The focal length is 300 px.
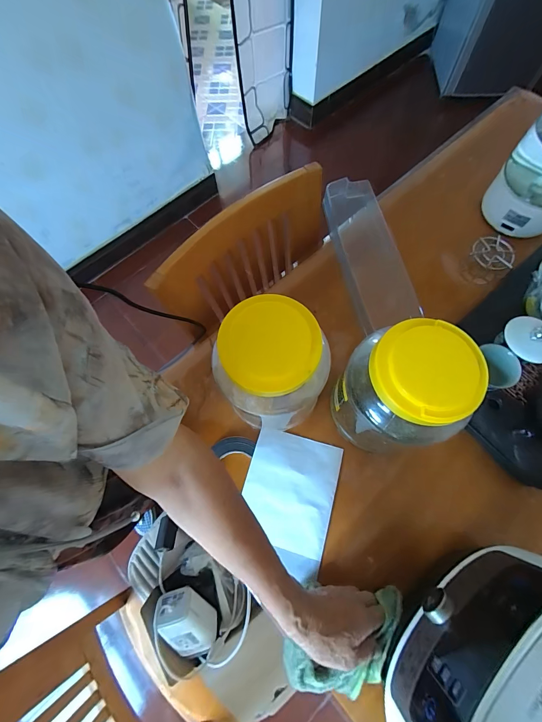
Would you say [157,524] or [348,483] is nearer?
[348,483]

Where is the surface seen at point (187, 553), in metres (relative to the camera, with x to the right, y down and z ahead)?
(-0.175, 0.406, 0.639)

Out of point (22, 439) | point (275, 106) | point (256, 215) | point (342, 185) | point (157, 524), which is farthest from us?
point (275, 106)

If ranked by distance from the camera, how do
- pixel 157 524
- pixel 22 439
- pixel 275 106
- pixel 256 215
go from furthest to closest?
pixel 275 106 > pixel 157 524 > pixel 256 215 > pixel 22 439

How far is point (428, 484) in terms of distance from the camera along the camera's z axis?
0.489 m

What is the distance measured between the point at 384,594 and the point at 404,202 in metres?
0.769

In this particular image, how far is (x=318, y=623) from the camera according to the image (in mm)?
334

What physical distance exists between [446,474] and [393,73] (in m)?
2.725

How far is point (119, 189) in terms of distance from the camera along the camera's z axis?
1.381 metres

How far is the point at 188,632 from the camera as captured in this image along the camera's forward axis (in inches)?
21.87

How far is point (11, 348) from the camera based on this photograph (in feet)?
0.434

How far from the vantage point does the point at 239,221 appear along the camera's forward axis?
22.47 inches

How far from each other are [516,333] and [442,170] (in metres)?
0.470

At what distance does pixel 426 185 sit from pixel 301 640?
877 mm

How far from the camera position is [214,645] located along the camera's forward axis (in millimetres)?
580

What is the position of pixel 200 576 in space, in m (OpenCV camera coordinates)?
(-0.146, 0.445, 0.625)

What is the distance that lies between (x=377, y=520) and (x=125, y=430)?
1.350 feet

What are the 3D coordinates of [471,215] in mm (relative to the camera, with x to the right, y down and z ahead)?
(460, -335, 697)

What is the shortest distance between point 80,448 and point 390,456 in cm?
45.8

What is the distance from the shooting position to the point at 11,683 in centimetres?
45.9

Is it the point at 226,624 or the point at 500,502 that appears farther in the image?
the point at 226,624

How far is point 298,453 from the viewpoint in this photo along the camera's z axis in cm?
50.1
